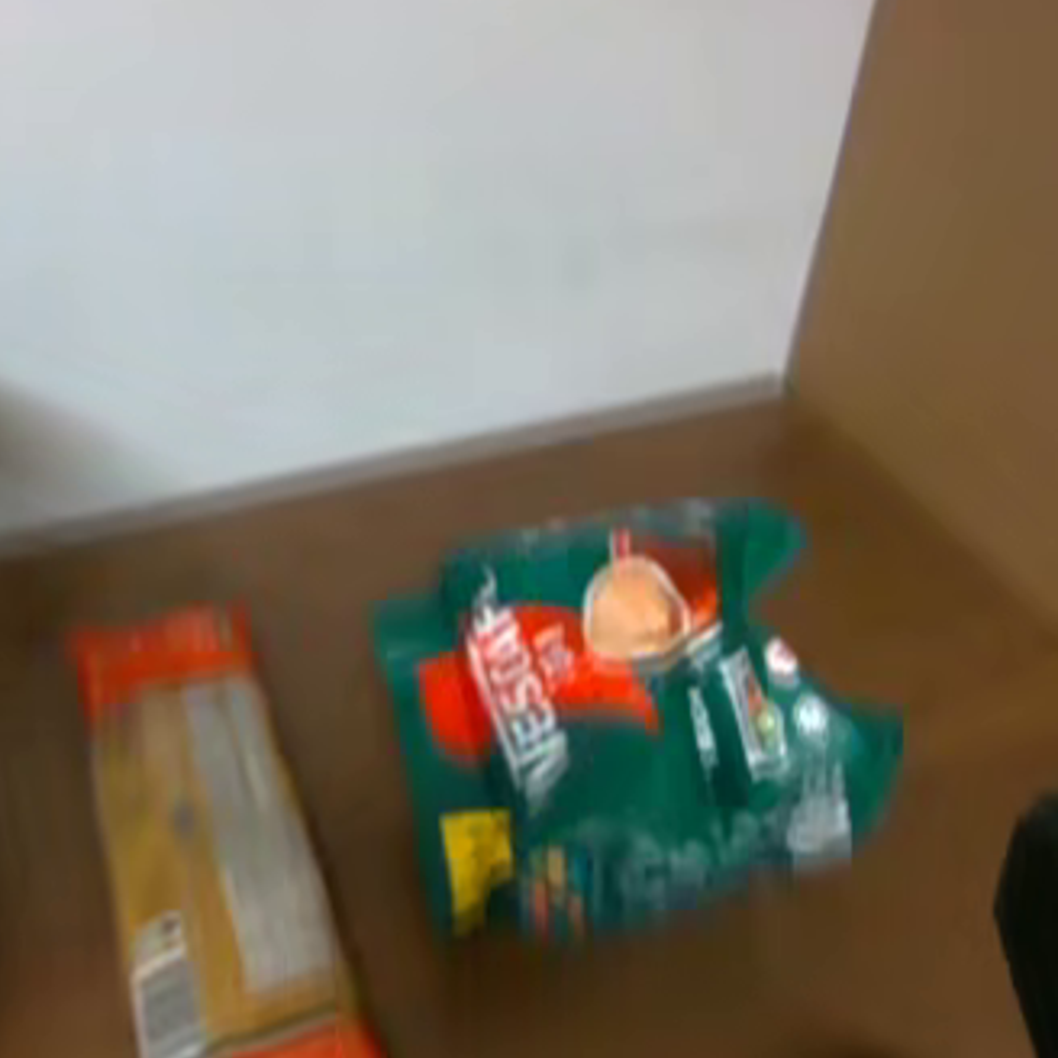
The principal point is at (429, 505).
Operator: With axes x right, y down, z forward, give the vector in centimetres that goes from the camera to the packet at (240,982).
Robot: -7.0, 17.8, 38.8
